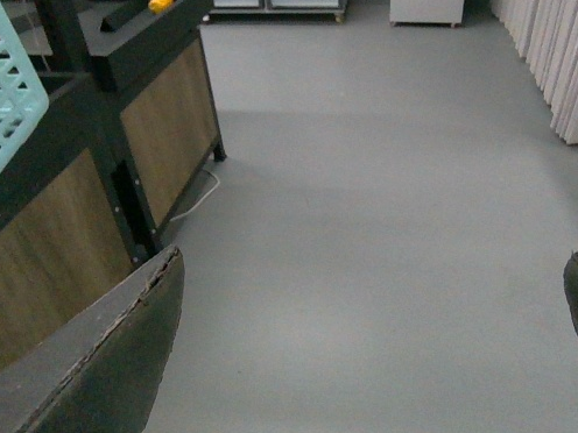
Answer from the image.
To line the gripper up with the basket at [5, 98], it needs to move 272 mm to the left.
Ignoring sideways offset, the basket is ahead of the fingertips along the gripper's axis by 264 mm.
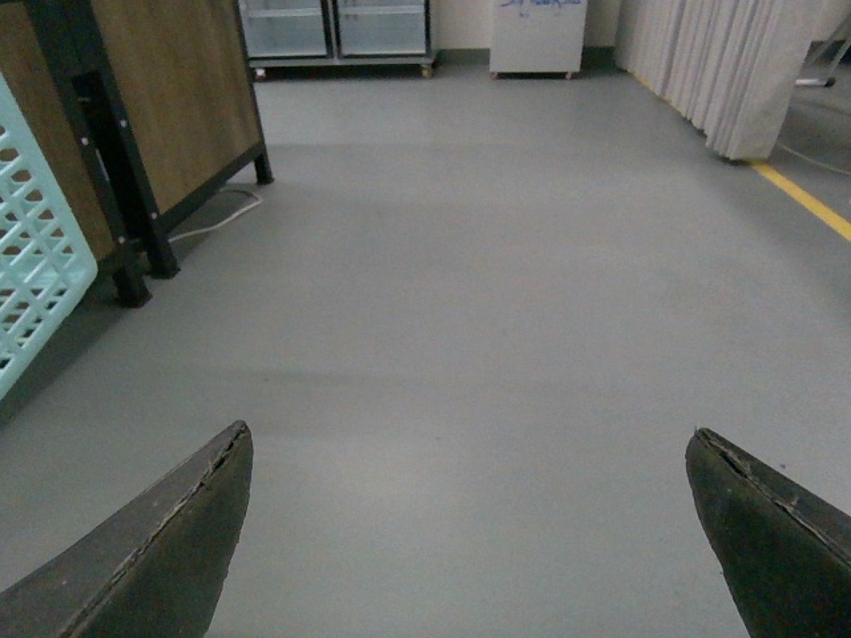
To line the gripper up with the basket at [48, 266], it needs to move 263 mm to the left.
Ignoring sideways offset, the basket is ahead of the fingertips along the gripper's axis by 249 mm.
